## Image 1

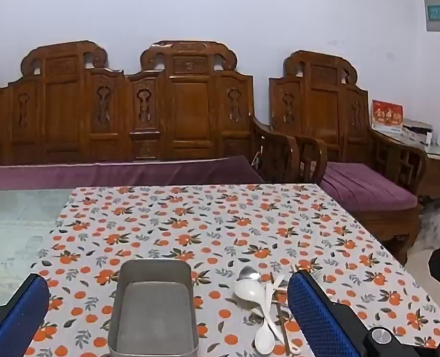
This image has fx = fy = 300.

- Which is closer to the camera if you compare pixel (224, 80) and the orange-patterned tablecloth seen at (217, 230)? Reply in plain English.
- Checking pixel (224, 80) against the orange-patterned tablecloth seen at (217, 230), the one with less depth is the orange-patterned tablecloth seen at (217, 230).
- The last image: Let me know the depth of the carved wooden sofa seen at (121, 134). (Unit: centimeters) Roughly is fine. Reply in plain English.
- The distance from the camera to the carved wooden sofa seen at (121, 134) is 149 centimeters.
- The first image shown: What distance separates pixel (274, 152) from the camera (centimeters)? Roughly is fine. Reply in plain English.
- The depth of pixel (274, 152) is 127 centimeters.
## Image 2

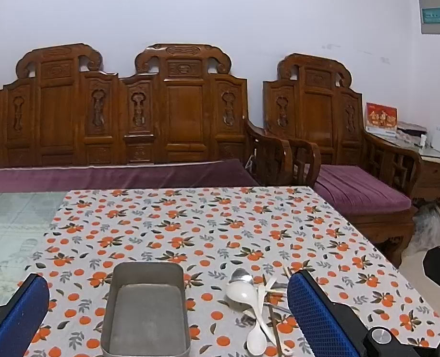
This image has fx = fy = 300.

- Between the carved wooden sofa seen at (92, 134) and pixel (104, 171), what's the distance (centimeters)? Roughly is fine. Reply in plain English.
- Between the carved wooden sofa seen at (92, 134) and pixel (104, 171), the distance is 25 centimeters.
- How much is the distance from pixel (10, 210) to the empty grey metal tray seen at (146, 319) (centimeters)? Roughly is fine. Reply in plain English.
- The vector from pixel (10, 210) to the empty grey metal tray seen at (146, 319) has a length of 61 centimeters.
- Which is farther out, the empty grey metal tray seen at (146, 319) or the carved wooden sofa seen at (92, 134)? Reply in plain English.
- Of the two, the empty grey metal tray seen at (146, 319) and the carved wooden sofa seen at (92, 134), the farther is the carved wooden sofa.
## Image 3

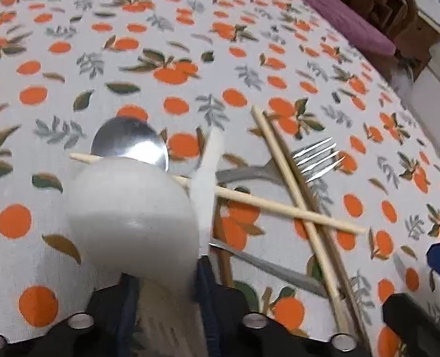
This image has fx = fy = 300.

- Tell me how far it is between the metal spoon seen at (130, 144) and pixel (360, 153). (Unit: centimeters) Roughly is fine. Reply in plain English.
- The 3D distance between the metal spoon seen at (130, 144) and pixel (360, 153) comes to 21 centimeters.
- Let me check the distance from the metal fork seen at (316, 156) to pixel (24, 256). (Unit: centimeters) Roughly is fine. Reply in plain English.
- Measured in 3D, the distance from the metal fork seen at (316, 156) to pixel (24, 256) is 21 centimeters.
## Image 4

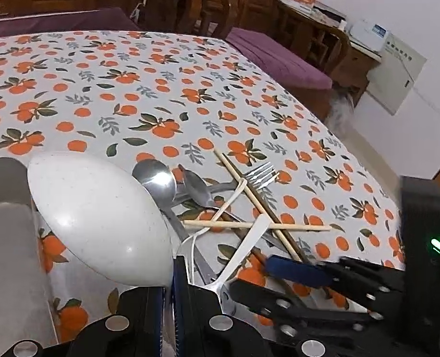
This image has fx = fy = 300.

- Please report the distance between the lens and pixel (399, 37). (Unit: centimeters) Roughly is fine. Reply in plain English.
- From where the picture was taken, pixel (399, 37) is about 140 centimeters away.
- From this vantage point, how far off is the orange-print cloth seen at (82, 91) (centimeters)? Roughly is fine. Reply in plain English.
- The picture puts the orange-print cloth seen at (82, 91) at a depth of 37 centimeters.
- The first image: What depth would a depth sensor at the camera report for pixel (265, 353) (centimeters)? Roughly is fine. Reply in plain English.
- Along the camera's viewing axis, pixel (265, 353) is 38 centimeters out.
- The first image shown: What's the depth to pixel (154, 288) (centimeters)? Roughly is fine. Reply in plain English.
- The depth at pixel (154, 288) is 50 centimeters.
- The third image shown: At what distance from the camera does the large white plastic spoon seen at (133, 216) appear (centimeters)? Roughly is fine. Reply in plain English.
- The large white plastic spoon seen at (133, 216) appears at a camera distance of 11 centimeters.
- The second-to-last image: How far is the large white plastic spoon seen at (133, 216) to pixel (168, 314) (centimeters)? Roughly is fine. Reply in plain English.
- The distance separating the large white plastic spoon seen at (133, 216) and pixel (168, 314) is roughly 5 centimeters.
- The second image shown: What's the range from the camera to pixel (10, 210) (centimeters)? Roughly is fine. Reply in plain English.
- The depth at pixel (10, 210) is 72 centimeters.
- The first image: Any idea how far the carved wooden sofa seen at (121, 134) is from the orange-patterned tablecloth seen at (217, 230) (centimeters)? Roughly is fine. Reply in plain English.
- Between the carved wooden sofa seen at (121, 134) and the orange-patterned tablecloth seen at (217, 230), the distance is 100 centimeters.
